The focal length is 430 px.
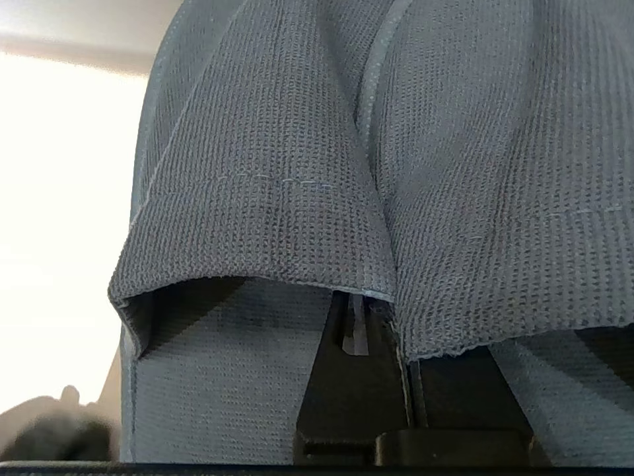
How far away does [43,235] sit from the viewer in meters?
0.552

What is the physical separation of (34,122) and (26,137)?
0.068 ft

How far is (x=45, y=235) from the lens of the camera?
0.552 meters

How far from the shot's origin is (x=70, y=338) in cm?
54.7

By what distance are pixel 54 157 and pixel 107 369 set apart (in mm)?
270

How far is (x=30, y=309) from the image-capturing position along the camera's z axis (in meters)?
0.554

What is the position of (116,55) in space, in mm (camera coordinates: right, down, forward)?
(-210, -192, 463)

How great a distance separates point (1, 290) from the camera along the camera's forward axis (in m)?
0.559

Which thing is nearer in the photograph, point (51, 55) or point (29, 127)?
point (51, 55)

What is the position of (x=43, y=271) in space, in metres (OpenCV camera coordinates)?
(-0.338, 0.041, 0.552)

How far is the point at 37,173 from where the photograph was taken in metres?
0.553

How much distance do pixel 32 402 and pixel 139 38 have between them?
0.458 meters

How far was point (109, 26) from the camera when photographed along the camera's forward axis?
18.10 inches

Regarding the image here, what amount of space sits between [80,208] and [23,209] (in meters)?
0.075

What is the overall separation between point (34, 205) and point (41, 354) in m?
0.185

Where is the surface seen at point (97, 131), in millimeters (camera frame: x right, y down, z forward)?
(-269, -131, 542)

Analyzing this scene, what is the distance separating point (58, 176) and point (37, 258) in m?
0.104

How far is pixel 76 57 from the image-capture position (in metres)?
0.482

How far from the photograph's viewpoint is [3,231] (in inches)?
22.01
